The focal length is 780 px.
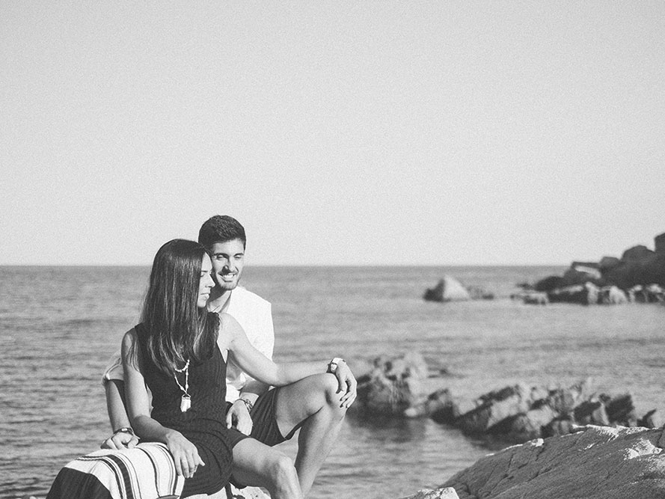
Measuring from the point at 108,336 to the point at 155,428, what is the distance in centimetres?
3155

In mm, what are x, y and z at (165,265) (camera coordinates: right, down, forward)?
(-967, 96, 4554)

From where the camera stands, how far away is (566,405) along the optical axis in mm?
16746

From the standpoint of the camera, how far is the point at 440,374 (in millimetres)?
24601

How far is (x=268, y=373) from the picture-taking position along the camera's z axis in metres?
5.18

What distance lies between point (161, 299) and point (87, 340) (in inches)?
1175

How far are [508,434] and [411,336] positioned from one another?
900 inches

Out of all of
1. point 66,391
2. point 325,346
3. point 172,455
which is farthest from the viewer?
point 325,346

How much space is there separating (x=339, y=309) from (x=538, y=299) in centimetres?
1650

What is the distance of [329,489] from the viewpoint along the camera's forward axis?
40.4 feet

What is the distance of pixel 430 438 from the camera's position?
1622cm

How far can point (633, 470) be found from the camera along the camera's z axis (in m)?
5.22

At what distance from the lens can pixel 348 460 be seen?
47.1ft

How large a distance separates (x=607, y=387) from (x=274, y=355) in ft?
44.1

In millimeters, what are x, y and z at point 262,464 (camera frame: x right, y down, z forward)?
(-422, 1301, 4757)

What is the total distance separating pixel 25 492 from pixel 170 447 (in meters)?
8.82

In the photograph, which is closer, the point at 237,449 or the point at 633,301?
the point at 237,449

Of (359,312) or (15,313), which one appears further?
(359,312)

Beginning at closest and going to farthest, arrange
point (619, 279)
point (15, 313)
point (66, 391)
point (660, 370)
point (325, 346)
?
point (66, 391) → point (660, 370) → point (325, 346) → point (15, 313) → point (619, 279)

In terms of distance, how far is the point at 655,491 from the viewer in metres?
4.76

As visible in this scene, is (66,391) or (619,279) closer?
(66,391)

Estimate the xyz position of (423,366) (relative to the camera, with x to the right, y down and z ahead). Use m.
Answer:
(2.68, 3.45, 23.03)

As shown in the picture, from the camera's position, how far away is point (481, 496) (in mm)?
6866
